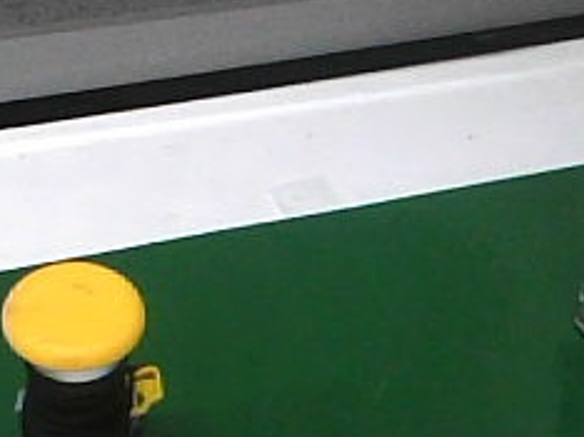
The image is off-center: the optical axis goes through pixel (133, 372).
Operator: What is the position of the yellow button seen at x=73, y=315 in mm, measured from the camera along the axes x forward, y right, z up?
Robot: (327, -16, 15)
